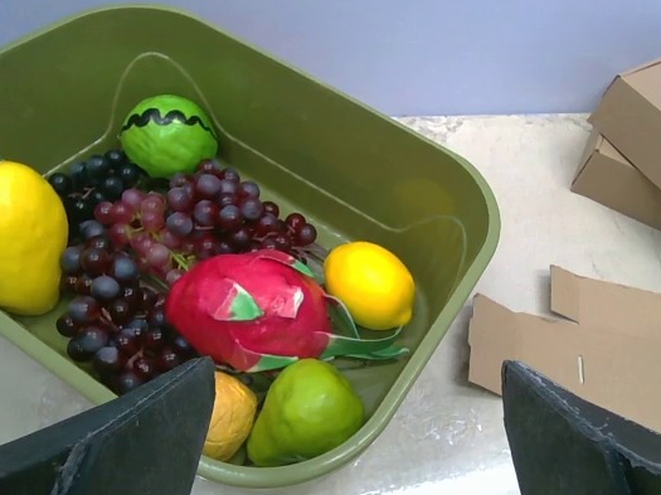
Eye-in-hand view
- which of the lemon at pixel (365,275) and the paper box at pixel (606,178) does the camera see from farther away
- The paper box.
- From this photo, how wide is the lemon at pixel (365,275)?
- ~6.0 cm.
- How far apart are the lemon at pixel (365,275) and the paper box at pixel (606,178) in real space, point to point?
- ~35.3 cm.
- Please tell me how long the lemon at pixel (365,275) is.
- ~8.7 cm.
